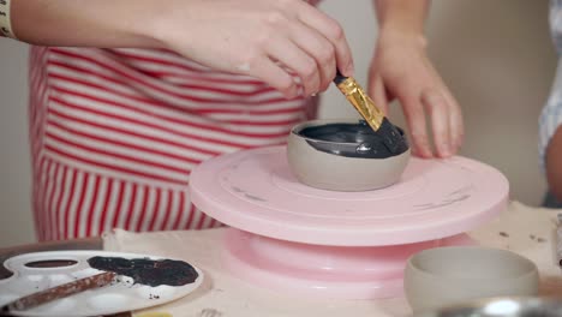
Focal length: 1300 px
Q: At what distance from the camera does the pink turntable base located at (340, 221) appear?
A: It's 1.13 m away.
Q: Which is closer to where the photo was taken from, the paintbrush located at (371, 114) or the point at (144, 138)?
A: The paintbrush located at (371, 114) is nearer.
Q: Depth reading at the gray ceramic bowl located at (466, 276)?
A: The camera is 1.08 m from the gray ceramic bowl located at (466, 276).
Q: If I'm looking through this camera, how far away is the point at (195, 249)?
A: Roughly 1.25 m from the viewpoint.
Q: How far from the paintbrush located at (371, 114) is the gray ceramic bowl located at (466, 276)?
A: My estimate is 0.21 m.
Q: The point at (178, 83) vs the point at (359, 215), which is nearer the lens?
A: The nearer one is the point at (359, 215).
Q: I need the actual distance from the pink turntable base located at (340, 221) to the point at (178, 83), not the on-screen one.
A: It's about 0.40 m.
